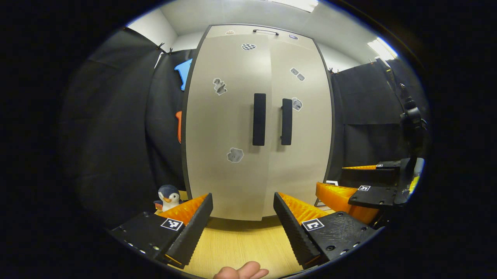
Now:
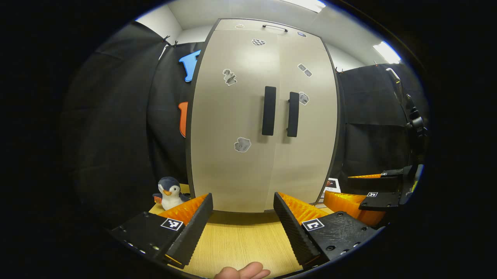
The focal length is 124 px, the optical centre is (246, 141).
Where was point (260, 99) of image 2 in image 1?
[250, 108]
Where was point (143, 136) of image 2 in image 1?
[142, 145]
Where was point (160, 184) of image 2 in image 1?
[160, 192]
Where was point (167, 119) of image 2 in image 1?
[165, 127]
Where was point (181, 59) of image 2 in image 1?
[176, 67]
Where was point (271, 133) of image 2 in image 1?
[262, 143]
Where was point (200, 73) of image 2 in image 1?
[192, 83]
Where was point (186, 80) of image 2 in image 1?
[182, 88]
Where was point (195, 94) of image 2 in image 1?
[188, 104]
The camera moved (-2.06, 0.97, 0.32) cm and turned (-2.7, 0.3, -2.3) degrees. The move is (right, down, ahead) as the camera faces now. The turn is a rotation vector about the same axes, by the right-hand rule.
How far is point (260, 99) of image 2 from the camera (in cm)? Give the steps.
Same point in image 1: (250, 108)
Lens distortion: too large to triangulate
Depth by eye: about 32.3 cm
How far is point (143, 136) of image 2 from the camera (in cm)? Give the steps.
Same point in image 1: (142, 145)
Lens distortion: too large to triangulate
Depth by eye: about 60.9 cm
